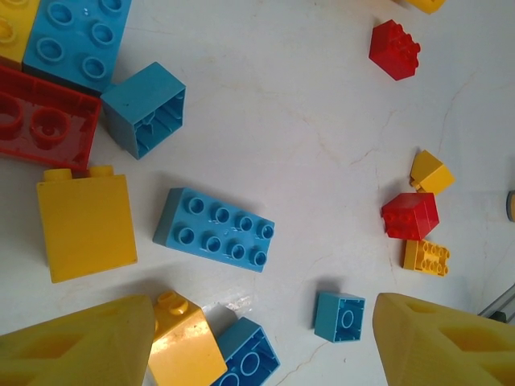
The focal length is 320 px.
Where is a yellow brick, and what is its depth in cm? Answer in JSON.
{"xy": [86, 220], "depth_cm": 12.3}
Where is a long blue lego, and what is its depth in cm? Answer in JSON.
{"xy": [201, 225], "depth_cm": 16.7}
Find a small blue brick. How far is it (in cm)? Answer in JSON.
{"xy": [143, 108], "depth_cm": 13.4}
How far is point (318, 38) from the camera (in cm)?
25.0
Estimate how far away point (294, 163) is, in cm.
23.2
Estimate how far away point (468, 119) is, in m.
0.419
